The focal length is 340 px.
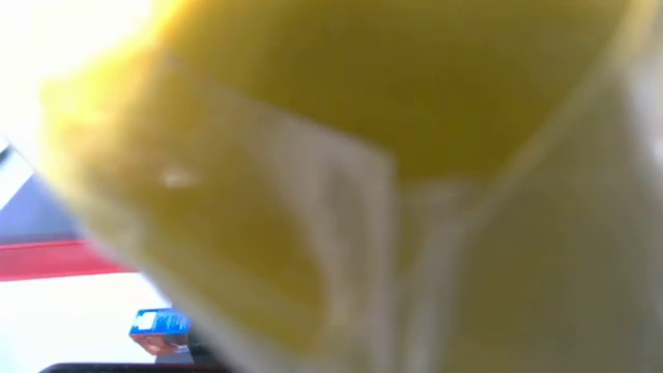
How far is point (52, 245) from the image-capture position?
353 millimetres

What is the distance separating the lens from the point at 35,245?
357 millimetres

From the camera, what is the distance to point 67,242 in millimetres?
349
